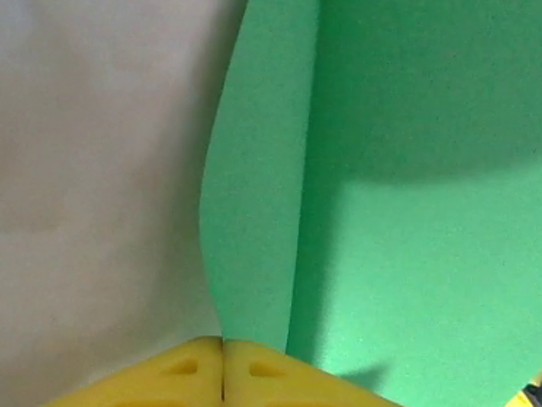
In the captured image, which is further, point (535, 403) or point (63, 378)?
point (535, 403)

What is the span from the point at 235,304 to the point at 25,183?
0.05 m

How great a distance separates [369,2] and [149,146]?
0.148 feet

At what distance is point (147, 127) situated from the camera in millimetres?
84

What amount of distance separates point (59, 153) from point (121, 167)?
0.01 m

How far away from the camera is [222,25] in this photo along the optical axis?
0.287ft

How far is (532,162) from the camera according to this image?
0.350 feet

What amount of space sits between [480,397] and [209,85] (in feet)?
0.31

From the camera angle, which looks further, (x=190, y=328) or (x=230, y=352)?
(x=190, y=328)

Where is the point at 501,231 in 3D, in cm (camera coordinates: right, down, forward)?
(4.4, 0.5, 11.3)

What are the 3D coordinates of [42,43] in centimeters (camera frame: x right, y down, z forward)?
(-2.8, -2.0, 6.7)

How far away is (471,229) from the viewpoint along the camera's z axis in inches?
4.42

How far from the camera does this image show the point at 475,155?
0.11m

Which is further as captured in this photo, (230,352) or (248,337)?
(248,337)

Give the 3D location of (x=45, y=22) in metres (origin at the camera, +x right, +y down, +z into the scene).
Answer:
(-0.027, -0.022, 0.066)

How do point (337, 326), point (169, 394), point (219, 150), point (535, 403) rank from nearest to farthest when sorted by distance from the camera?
point (169, 394), point (219, 150), point (337, 326), point (535, 403)

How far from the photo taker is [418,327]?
122mm

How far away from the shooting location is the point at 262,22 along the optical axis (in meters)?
0.09

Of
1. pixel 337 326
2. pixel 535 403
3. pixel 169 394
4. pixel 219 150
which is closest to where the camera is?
pixel 169 394

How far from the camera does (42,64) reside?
6.8 cm

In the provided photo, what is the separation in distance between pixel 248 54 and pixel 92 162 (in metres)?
0.03

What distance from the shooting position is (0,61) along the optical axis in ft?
0.21

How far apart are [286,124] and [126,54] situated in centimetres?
3.5
